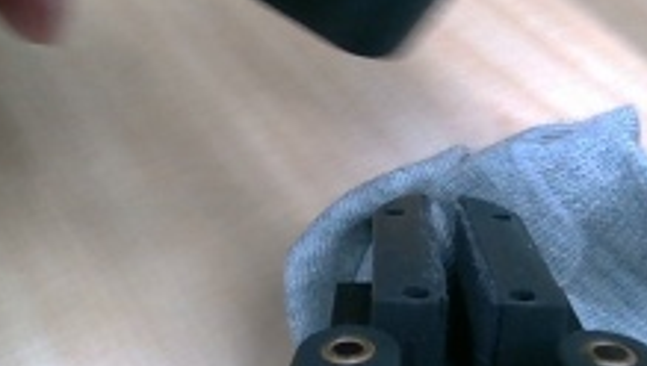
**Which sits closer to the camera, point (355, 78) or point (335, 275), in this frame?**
point (335, 275)

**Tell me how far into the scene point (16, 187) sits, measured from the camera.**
14.1 centimetres

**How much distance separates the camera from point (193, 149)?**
14.4 centimetres

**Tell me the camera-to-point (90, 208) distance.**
13.7 centimetres

